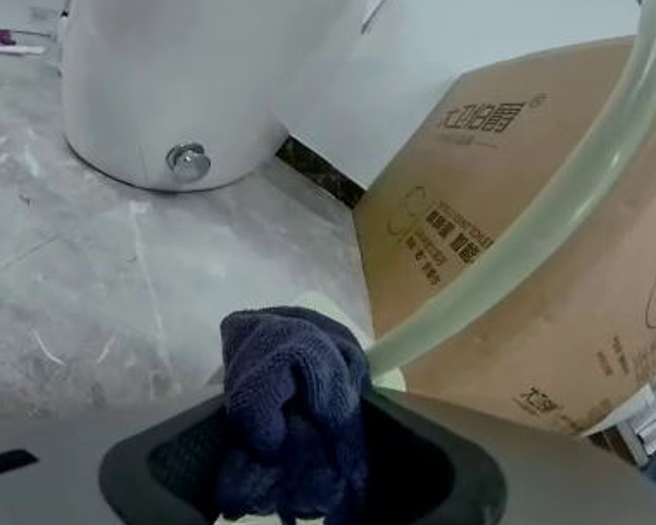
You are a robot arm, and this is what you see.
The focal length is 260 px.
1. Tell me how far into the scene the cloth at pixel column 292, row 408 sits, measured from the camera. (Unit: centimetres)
It's about 8.9 cm away.
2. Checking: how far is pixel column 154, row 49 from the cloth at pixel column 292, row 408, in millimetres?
It comes to 319 mm.
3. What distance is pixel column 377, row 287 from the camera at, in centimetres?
About 50.2 cm from the camera.
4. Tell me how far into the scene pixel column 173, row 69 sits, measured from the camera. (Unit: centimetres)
It's about 20.3 cm away.
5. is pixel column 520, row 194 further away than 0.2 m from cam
Yes.
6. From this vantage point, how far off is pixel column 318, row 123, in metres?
I'd estimate 0.854 m.
